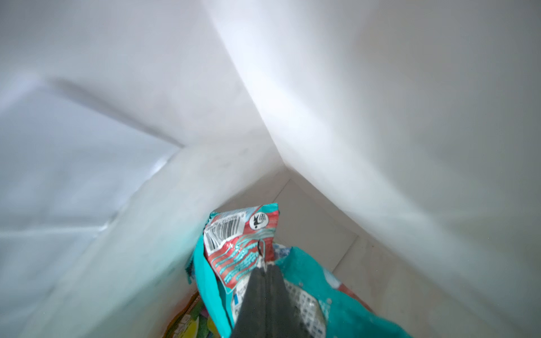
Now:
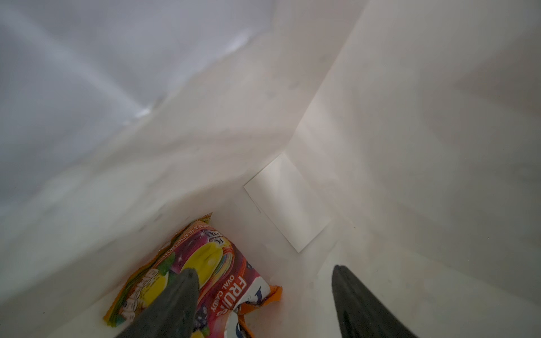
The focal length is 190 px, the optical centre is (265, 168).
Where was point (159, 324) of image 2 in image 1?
on the gripper
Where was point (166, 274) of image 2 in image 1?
[197, 318]
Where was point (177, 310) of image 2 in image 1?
on the gripper
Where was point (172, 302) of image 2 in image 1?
on the gripper
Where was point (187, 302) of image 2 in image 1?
on the gripper
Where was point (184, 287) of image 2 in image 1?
on the gripper
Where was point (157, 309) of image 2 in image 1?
on the gripper
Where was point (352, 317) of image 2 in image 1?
on the gripper
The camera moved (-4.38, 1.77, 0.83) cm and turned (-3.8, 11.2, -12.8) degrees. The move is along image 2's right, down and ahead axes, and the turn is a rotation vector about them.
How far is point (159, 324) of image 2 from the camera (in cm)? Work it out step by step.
Same point in image 1: it moves with the camera, so can't triangulate
Depth ≈ 6.3 cm
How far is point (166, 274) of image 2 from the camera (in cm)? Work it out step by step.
Same point in image 1: (197, 318)
Lens distortion: small, but non-square pixels can throw off triangulation
Depth ≈ 17.3 cm
